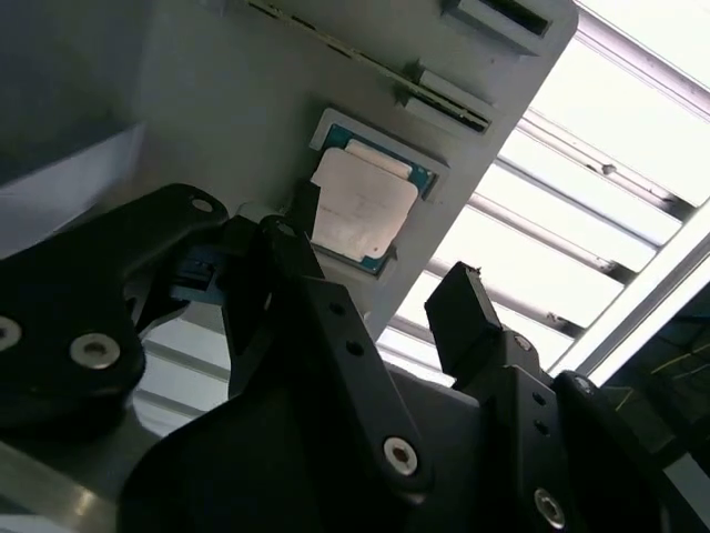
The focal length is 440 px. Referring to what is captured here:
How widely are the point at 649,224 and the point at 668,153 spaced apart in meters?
0.035

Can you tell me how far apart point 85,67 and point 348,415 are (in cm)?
18.4

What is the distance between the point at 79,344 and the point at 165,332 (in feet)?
0.651

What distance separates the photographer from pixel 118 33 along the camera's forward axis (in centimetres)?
16.9

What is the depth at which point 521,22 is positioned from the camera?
0.148 m

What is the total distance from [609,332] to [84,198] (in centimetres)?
26.3

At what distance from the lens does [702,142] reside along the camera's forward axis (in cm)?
19.4

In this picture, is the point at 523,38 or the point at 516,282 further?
the point at 516,282

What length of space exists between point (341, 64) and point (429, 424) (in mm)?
145

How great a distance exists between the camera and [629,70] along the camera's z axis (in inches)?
7.08

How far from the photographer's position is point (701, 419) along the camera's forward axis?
139.0 centimetres

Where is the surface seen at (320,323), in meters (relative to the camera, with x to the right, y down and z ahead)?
(-0.006, 0.011, 0.080)

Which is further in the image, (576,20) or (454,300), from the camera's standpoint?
(576,20)

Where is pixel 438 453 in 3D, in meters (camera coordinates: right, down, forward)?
(0.014, 0.032, 0.073)

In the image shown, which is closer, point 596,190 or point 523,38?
point 523,38

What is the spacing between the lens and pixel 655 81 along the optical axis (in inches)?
7.17

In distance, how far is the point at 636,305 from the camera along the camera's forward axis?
23.3 cm

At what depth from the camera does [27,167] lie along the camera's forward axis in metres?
0.127

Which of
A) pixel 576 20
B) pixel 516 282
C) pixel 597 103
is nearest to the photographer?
pixel 576 20

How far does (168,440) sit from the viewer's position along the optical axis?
0.061m

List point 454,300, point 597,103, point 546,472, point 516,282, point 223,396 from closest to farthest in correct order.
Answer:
point 546,472 < point 454,300 < point 597,103 < point 516,282 < point 223,396

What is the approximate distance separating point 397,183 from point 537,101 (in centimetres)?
7.0

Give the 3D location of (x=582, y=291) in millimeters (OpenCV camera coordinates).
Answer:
(121, 14, 230)
